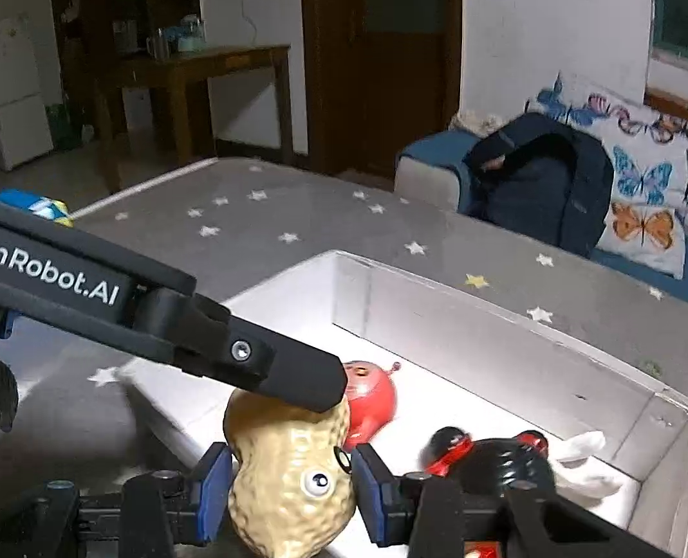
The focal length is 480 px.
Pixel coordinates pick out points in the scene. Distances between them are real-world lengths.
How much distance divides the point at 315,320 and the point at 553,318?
0.774 feet

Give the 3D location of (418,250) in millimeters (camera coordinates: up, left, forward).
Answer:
(33, -83, 536)

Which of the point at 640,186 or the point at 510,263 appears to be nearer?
the point at 510,263

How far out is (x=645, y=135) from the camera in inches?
48.59

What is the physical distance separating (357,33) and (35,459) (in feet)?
7.892

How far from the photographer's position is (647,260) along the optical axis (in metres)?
1.182

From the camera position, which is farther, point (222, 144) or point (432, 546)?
point (222, 144)

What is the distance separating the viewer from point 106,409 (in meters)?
0.297

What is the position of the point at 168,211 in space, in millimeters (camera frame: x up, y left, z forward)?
(95, 234, 612)

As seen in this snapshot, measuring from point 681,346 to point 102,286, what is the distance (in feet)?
1.659

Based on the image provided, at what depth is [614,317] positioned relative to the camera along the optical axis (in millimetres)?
434

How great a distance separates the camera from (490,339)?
0.956 feet

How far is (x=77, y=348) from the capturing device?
354mm

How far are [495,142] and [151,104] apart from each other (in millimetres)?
3473

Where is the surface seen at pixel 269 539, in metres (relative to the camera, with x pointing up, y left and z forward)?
(-0.066, 0.018, 0.109)

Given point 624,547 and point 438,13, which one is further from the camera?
point 438,13

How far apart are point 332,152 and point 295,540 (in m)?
2.492

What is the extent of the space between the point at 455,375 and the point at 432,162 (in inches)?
39.81

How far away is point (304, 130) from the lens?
2.453 metres

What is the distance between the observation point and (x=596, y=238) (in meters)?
1.134

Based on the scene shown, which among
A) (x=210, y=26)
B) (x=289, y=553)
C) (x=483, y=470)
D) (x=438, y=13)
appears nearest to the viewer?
(x=289, y=553)

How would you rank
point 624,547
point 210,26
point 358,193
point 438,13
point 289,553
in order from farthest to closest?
point 210,26
point 438,13
point 358,193
point 289,553
point 624,547

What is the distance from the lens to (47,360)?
1.110ft
